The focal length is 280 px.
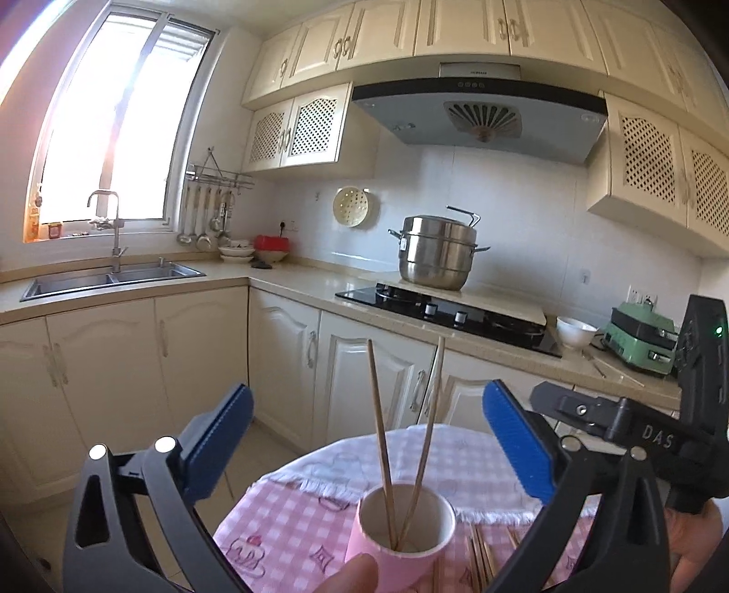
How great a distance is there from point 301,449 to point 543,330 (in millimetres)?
1126

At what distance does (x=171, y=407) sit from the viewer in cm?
86.9

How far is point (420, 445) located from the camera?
0.406 m

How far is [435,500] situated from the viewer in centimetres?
19.5

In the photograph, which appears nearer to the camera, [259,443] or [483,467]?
[483,467]

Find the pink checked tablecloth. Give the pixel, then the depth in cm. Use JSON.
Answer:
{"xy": [283, 529], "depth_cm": 22.3}

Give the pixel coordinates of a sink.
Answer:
(114, 278)

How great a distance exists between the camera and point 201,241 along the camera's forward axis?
135.7cm

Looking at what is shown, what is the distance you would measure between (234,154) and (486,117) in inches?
54.69

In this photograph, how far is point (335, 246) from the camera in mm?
1570

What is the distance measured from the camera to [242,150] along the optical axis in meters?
1.413

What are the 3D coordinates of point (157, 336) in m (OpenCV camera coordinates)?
(-0.739, 0.111, 0.782)

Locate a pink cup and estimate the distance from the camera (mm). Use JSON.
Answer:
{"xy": [401, 543], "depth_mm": 178}

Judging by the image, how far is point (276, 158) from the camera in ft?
4.295

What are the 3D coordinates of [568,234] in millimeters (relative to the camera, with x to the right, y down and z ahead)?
(865, -303, 953)

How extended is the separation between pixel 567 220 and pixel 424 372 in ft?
2.993

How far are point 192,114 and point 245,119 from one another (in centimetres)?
36.3

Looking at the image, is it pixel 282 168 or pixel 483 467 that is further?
pixel 282 168

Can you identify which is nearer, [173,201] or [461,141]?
[461,141]

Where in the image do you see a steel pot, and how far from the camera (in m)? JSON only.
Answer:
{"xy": [438, 250], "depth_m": 0.926}

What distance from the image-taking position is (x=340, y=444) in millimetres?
391
